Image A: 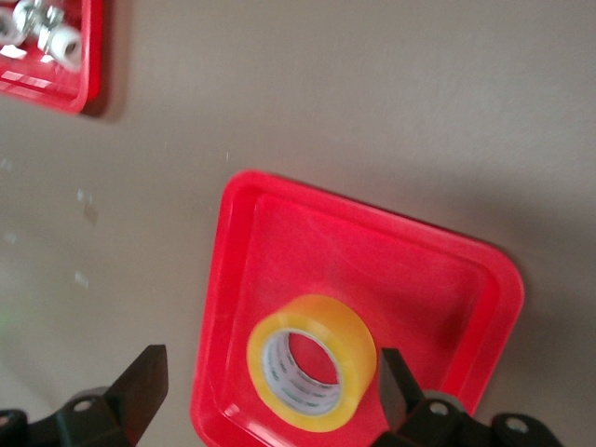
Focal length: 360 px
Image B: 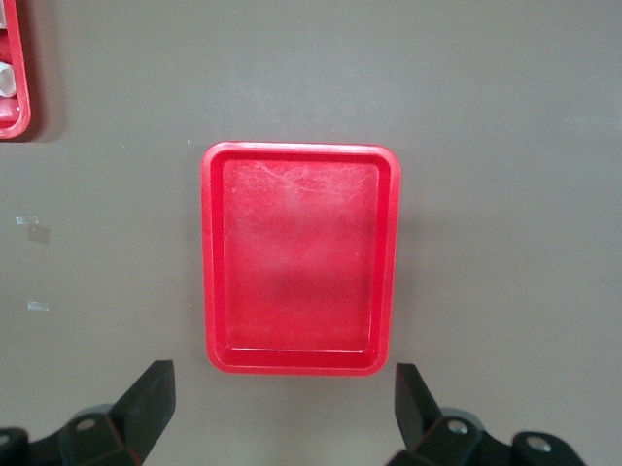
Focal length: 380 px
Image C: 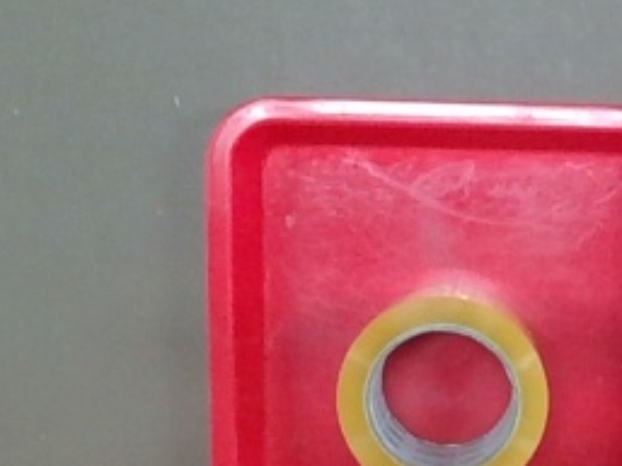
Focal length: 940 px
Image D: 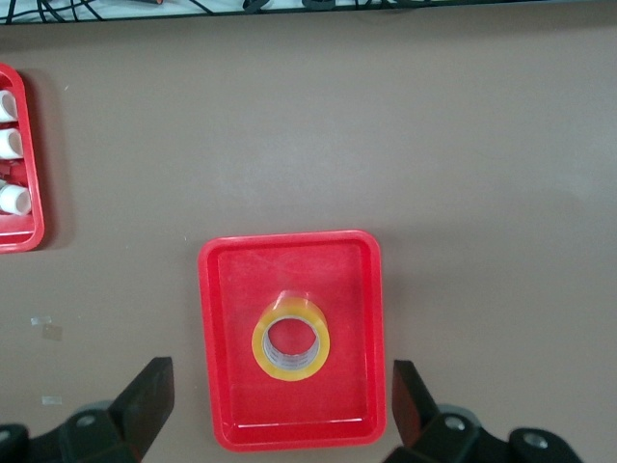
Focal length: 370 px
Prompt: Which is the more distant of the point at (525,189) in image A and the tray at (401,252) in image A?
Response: the tray at (401,252) in image A

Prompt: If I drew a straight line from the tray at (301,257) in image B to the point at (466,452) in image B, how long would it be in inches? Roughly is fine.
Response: 18 inches

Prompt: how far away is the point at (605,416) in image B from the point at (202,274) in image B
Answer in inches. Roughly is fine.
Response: 26 inches

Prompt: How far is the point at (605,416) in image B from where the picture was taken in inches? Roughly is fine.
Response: 23 inches

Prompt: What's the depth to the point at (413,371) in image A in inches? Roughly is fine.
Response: 13 inches

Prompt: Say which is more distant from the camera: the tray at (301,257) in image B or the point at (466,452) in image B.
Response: the tray at (301,257) in image B

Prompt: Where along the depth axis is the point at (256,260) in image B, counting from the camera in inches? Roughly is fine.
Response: 22 inches

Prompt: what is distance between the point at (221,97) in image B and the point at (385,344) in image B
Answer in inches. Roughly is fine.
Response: 16 inches

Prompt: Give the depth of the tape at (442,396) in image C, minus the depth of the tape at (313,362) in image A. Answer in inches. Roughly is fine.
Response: 6 inches

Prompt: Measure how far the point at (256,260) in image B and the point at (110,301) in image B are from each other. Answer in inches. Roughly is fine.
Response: 9 inches

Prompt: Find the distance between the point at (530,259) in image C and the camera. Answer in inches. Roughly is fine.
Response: 20 inches

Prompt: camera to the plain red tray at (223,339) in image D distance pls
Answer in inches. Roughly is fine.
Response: 23 inches

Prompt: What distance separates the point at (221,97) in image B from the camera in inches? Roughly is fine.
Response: 20 inches

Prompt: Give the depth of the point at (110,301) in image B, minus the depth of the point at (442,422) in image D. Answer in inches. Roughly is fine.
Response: 18 inches

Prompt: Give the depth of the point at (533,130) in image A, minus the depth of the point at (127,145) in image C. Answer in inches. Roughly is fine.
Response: -12 inches

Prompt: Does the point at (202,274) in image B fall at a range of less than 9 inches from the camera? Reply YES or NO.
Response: NO

